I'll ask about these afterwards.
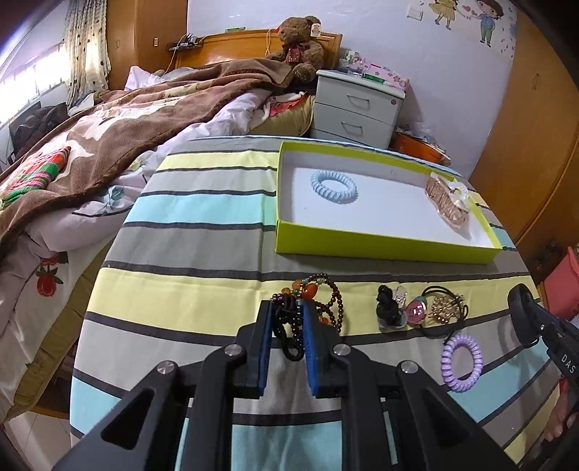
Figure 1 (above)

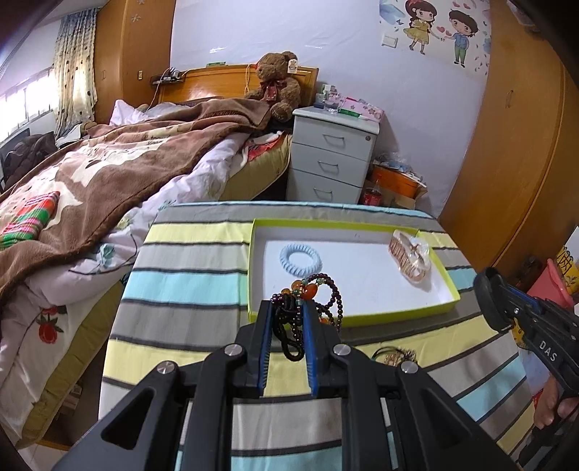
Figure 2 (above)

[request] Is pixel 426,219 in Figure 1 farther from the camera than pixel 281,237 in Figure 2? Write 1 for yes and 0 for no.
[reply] 0
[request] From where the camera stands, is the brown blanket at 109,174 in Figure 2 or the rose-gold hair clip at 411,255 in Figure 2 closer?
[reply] rose-gold hair clip
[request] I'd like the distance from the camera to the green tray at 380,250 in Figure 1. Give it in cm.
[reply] 17.6
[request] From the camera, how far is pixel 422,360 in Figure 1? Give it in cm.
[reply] 13.1
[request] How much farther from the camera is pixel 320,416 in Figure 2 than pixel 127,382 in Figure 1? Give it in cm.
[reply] 5.7
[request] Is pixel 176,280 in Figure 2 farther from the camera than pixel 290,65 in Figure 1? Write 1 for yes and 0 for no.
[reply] 0
